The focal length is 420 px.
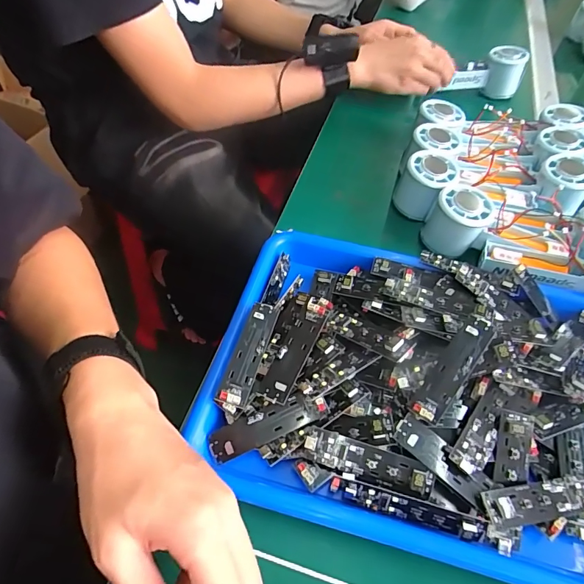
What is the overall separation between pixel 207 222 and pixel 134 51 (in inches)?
9.23

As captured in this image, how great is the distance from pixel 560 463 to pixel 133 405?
30.9cm

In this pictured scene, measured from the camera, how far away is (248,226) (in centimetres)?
61.2

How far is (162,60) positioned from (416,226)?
0.371 m

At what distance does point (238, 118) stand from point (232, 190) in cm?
10.3

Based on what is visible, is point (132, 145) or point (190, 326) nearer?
point (132, 145)

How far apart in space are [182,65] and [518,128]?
42.8 centimetres

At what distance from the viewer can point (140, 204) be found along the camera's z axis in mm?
668

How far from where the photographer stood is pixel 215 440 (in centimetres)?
31.5

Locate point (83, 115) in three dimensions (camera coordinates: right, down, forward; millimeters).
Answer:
(-307, -260, 613)

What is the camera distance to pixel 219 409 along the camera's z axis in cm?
32.5

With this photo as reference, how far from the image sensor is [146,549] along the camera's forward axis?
0.718 feet

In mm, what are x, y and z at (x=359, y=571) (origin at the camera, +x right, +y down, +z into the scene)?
(46, 191, 284)

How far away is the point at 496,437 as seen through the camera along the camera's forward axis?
0.306 metres

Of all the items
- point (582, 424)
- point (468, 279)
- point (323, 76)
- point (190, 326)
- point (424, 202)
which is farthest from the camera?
point (190, 326)

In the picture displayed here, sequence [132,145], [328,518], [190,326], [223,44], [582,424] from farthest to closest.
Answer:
[190,326] > [223,44] > [132,145] > [582,424] > [328,518]

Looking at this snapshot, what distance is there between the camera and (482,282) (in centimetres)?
37.7

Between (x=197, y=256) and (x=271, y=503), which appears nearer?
(x=271, y=503)

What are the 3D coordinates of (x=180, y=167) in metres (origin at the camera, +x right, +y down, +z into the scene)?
(-0.168, -0.188, 0.627)

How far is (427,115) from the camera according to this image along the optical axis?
0.513m

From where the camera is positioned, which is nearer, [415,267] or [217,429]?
[217,429]

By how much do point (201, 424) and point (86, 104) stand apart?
0.517 meters

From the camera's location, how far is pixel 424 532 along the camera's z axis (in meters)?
0.272
